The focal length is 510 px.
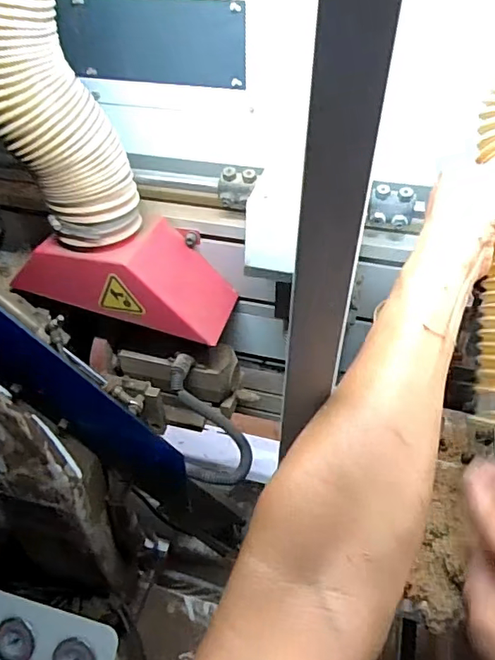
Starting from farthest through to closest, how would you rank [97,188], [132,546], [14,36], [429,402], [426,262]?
[132,546] > [97,188] > [14,36] > [426,262] > [429,402]

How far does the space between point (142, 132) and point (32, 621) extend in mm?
795

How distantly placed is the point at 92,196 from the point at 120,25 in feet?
0.792

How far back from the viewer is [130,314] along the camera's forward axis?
643 millimetres

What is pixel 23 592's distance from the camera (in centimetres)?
82.3

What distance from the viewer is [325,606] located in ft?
0.791

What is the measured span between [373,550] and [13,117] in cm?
51.0

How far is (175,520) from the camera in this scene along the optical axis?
2.749ft

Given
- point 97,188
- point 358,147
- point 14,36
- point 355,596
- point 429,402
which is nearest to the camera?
point 358,147

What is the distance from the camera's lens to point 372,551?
261 mm

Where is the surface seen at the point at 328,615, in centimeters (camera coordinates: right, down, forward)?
(3.8, 13.4, 23.8)

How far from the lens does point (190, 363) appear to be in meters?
0.697

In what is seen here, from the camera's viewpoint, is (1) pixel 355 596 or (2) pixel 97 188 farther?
(2) pixel 97 188

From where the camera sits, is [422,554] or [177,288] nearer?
[422,554]

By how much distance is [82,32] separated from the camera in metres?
0.640

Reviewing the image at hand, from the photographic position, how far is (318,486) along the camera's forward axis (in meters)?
0.270

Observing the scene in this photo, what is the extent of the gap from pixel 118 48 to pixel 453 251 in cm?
53.8

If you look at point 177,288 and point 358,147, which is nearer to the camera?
point 358,147

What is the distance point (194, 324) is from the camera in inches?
25.23

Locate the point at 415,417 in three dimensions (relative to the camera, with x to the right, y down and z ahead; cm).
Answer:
(9.7, 5.1, 29.7)

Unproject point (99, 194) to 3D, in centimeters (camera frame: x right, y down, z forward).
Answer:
(-16.6, -15.3, 58.0)

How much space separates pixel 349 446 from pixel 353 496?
26 millimetres

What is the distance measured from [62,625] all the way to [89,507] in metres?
0.174
